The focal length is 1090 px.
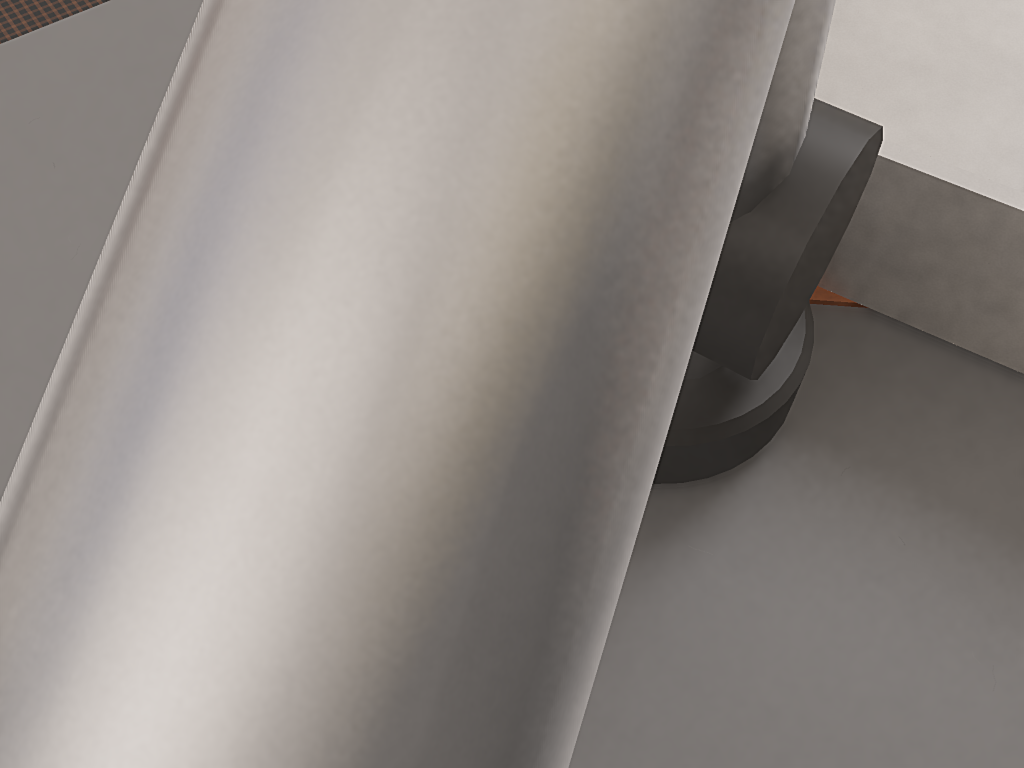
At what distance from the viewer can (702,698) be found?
0.351 m

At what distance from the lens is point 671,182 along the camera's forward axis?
0.348ft

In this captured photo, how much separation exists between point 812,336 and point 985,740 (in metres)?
0.143

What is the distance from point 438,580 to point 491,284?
26mm

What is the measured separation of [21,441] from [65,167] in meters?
0.139

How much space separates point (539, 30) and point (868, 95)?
442mm

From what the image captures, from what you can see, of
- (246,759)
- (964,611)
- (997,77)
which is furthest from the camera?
(997,77)

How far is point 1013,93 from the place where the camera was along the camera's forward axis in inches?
19.64

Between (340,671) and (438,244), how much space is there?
37 mm

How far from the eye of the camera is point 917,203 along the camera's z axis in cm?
38.4

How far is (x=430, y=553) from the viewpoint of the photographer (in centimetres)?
9.1

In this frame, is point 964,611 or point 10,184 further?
point 10,184

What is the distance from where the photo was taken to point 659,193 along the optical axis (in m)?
0.105

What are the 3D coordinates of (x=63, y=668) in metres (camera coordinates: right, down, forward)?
(-0.036, 0.023, 0.088)

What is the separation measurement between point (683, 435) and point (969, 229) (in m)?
0.126

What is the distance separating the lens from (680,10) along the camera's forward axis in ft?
0.344

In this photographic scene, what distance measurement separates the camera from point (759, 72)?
0.394 ft

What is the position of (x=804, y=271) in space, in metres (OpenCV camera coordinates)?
(0.085, -0.033, 0.315)

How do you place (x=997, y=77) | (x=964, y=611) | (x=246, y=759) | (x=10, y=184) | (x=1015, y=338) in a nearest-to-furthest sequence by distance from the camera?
(x=246, y=759) → (x=964, y=611) → (x=1015, y=338) → (x=10, y=184) → (x=997, y=77)

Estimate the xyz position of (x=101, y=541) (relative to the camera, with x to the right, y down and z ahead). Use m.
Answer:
(-0.034, 0.013, 0.091)

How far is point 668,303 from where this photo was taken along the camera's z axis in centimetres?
10.7

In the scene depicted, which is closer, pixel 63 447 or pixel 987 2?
pixel 63 447

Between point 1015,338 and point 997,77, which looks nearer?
point 1015,338
